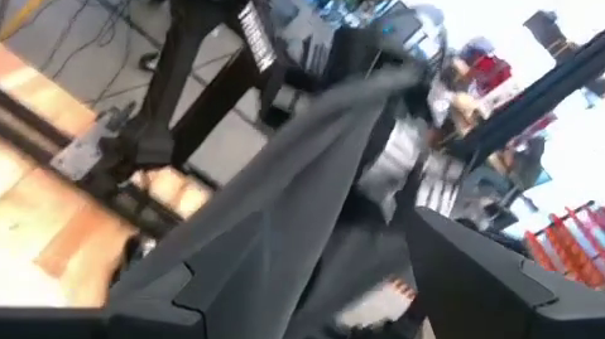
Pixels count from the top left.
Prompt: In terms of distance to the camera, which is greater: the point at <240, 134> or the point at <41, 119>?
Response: the point at <240, 134>

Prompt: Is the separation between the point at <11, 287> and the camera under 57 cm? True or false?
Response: true

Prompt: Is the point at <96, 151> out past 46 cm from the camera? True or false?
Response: true

